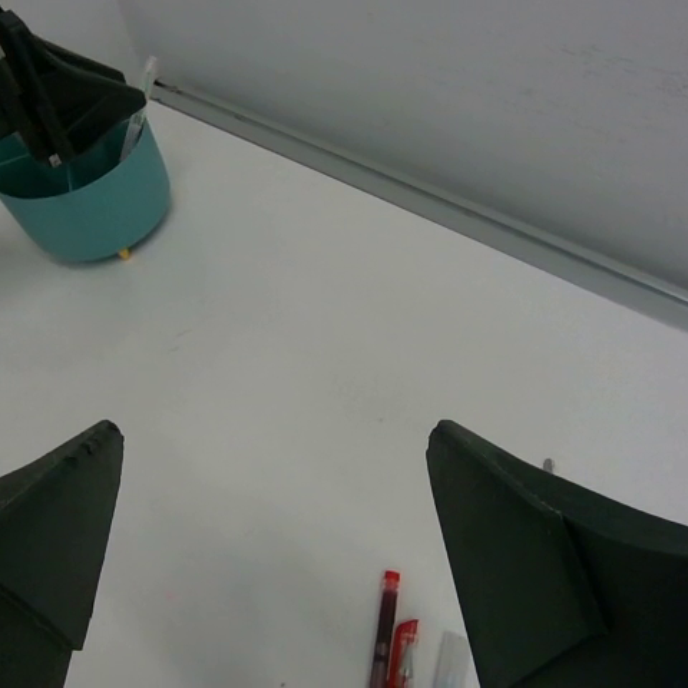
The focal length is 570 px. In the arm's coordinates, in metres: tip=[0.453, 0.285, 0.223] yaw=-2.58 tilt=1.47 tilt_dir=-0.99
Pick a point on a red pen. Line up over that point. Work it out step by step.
Red pen: at (389, 632)
Going straight down, the gripper lands at: (342, 613)
Gap right in the picture ≈ 0.027 m
Gap up in the picture ≈ -0.012 m
Picture right, in the arm's axes = (cos(yaw), sin(yaw)) = (cos(-2.58), sin(-2.58)) = (-0.846, -0.533)
Picture up, in the arm's axes = (-sin(yaw), cos(yaw)) = (0.533, -0.846)
Move = gap right × picture right + gap up × picture up = 0.027 × (-0.846, -0.533) + (-0.012) × (0.533, -0.846) = (-0.029, -0.004) m
Goal = tip + move = (0.453, 0.285) + (-0.029, -0.004) = (0.424, 0.281) m
Length of the move = √((-0.029)² + (-0.004)²) = 0.029 m
Already lined up (within 0.02 m)? 0.029 ≥ 0.02, so no
